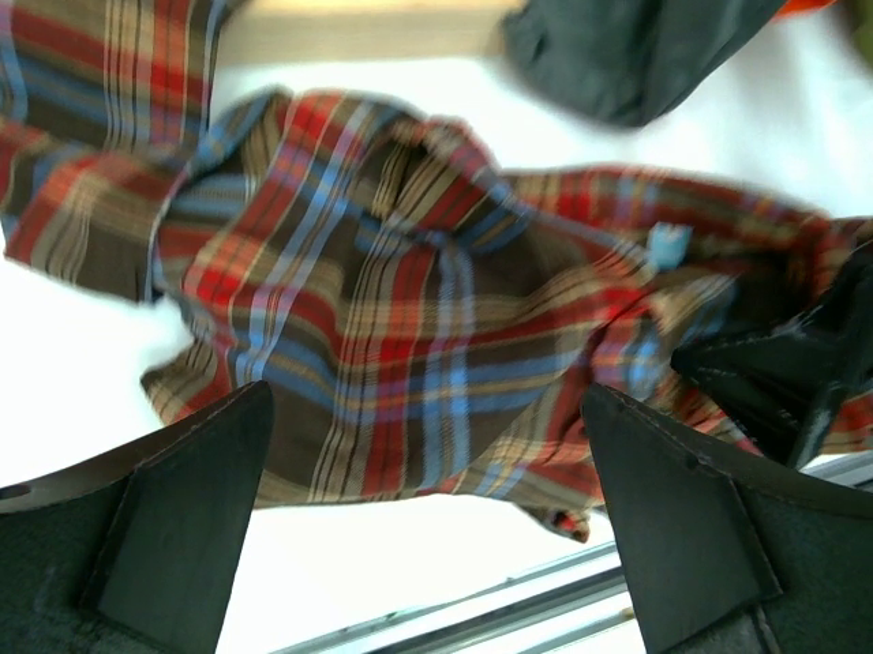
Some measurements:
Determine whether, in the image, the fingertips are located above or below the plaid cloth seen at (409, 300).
below
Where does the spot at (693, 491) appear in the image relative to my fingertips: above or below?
below
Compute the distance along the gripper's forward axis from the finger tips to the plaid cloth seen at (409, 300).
12cm
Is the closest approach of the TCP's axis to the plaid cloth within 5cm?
no
